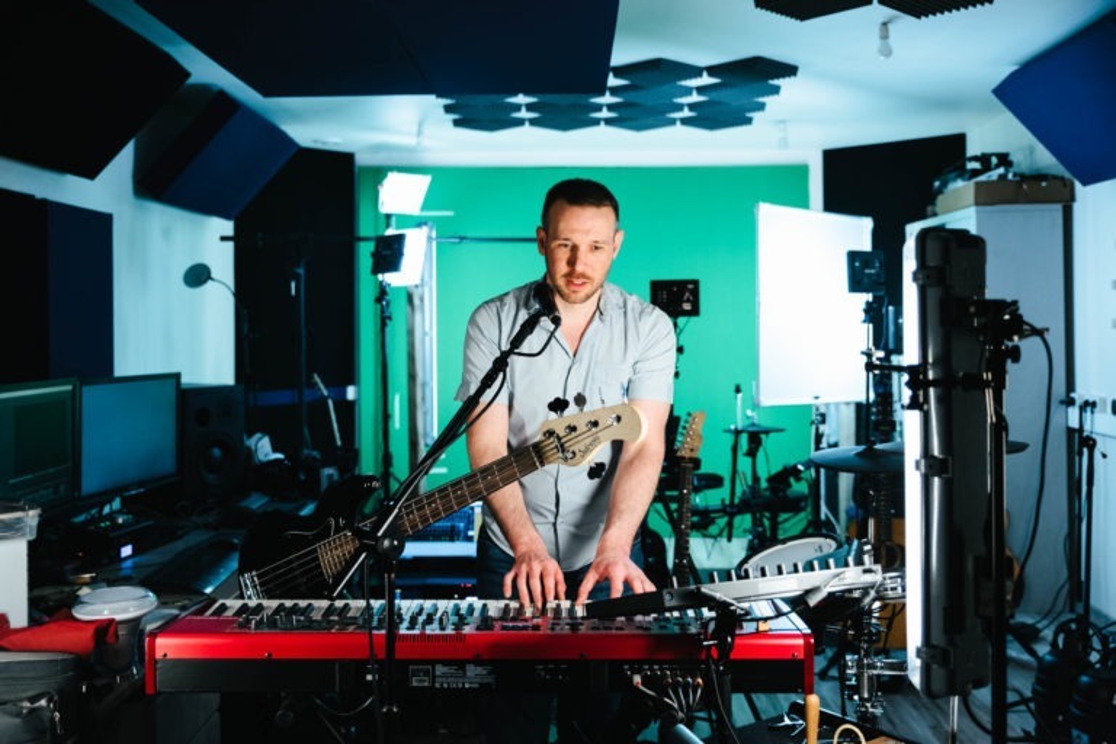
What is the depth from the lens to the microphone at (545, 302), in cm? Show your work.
Opposite edges: (540, 280), (555, 326)
Actual span across the view ≈ 9.3 cm
Span in the image = √((555 − 540)² + (326 − 280)²) = 48 px
Focal length ≈ 990 px
Depth = focal length × actual span ÷ span in the image = 990 × 9.3 ÷ 48 = 191.8 cm
